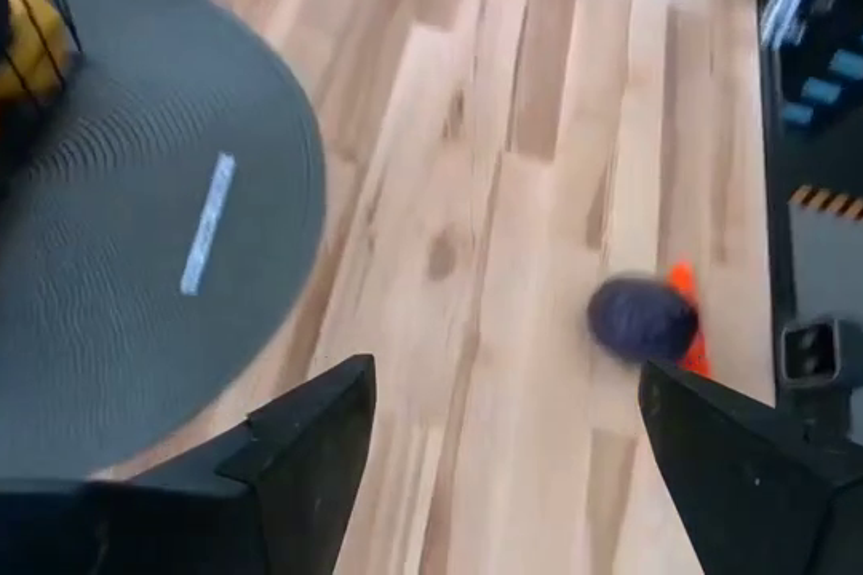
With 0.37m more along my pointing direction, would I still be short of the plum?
no
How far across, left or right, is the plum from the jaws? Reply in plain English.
The sideways correction needed to align the end effector with the plum is 0.090m to the right.
